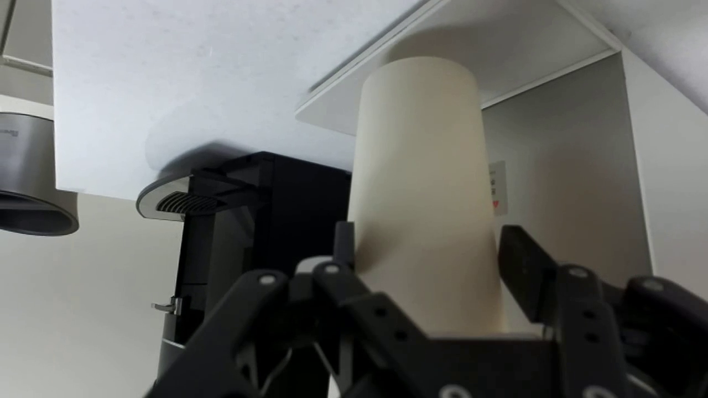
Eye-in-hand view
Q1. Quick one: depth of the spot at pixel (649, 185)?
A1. It's 19.7 centimeters away.

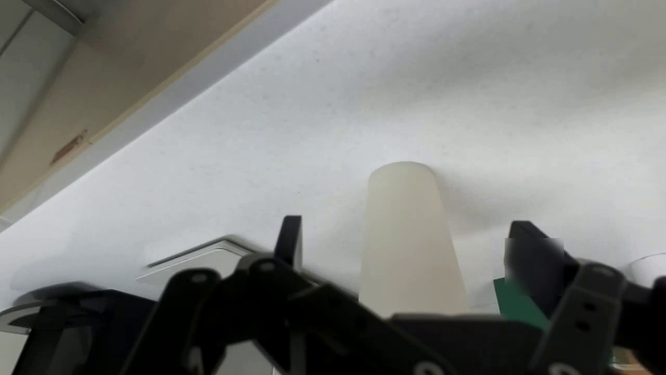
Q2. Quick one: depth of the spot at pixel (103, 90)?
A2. It's 55.0 centimeters away.

